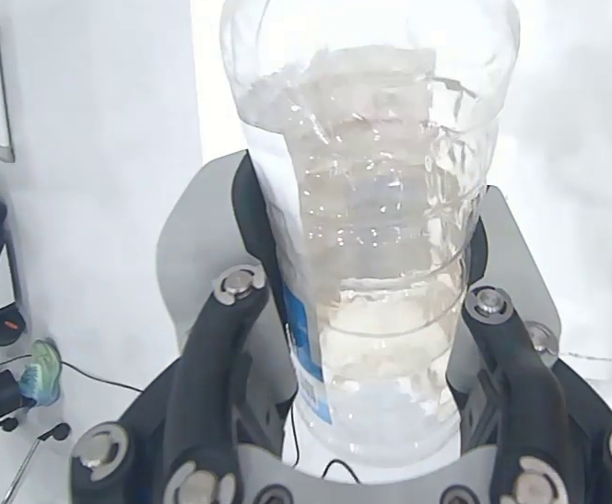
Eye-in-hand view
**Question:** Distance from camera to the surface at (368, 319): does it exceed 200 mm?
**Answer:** No

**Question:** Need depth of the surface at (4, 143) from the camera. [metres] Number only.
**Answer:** 1.591

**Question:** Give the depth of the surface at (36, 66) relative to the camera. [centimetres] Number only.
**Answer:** 146.7

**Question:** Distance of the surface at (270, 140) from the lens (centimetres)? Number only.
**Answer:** 8.8

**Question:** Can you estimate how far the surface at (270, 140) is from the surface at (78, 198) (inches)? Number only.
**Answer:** 62.9

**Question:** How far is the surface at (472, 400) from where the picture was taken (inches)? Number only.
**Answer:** 3.5

